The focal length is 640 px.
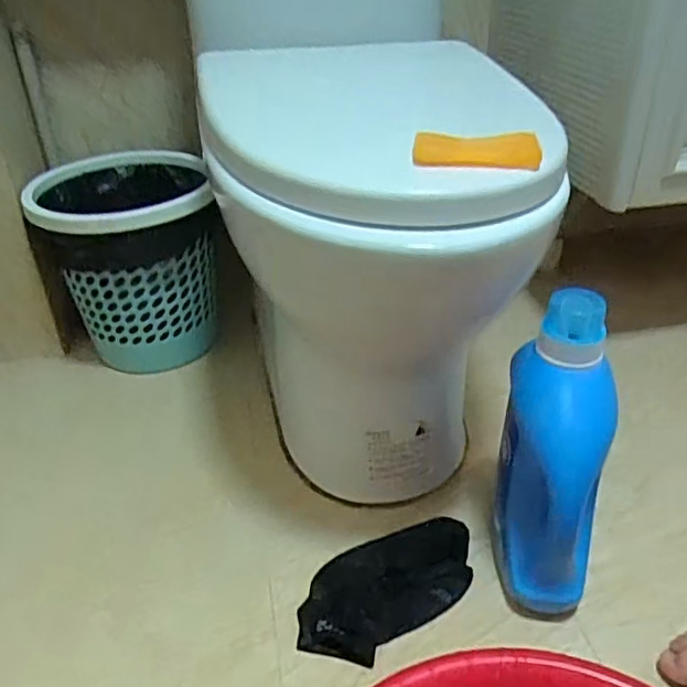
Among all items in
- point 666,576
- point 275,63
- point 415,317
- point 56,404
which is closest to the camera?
point 415,317

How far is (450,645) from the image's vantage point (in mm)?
619

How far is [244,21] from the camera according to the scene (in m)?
1.157

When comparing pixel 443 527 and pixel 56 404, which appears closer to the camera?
pixel 443 527

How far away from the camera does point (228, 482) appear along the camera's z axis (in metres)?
0.790

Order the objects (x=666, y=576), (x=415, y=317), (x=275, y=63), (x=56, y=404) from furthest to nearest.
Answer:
(x=56, y=404)
(x=275, y=63)
(x=666, y=576)
(x=415, y=317)

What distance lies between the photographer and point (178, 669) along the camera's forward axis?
0.612 m

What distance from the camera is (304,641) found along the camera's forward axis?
2.054 feet

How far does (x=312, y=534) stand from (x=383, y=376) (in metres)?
0.209

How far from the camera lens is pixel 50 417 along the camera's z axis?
2.991 feet

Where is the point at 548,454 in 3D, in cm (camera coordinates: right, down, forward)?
(19.9, 10.8, 61.8)

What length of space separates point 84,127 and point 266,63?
1.187 feet

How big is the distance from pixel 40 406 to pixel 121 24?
0.589m

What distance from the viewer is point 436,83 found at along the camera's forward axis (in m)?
0.930

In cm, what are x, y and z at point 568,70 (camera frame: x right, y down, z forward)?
(36.6, -44.5, 102.6)

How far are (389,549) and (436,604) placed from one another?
0.076 meters

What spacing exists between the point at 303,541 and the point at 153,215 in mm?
445

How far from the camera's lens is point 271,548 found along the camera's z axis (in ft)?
2.338

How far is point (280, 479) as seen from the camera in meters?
0.801

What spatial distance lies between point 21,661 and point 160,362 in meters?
0.437

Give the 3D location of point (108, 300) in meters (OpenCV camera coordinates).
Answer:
(-0.328, -0.060, 0.892)

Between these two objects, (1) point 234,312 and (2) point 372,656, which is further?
(1) point 234,312

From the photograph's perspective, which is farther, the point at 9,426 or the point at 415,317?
the point at 9,426
